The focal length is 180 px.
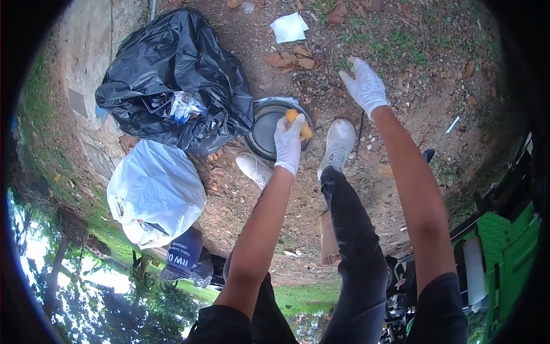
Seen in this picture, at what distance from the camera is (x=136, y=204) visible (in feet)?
1.766

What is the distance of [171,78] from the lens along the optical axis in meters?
0.418

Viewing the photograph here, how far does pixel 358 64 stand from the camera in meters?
0.319

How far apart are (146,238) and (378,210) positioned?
1.355 m

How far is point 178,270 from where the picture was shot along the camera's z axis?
1.300 meters

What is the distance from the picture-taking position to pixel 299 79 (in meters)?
0.531

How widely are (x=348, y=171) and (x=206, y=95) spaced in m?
0.667

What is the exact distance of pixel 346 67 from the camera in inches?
18.40

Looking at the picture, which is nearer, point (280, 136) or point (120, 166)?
point (280, 136)

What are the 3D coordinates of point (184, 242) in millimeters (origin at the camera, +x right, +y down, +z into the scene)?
(-882, 621, 1424)

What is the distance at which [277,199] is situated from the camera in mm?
376

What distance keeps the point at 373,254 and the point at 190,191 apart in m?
0.779

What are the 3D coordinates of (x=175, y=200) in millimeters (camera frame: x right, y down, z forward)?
(-452, 103, 677)

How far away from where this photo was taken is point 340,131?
606mm

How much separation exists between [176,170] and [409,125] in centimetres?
104.2

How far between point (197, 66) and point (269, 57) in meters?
0.245

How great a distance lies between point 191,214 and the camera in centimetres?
78.8

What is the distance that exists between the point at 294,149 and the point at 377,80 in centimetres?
26.9

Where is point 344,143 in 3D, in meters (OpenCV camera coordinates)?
(0.249, -0.126, 0.619)
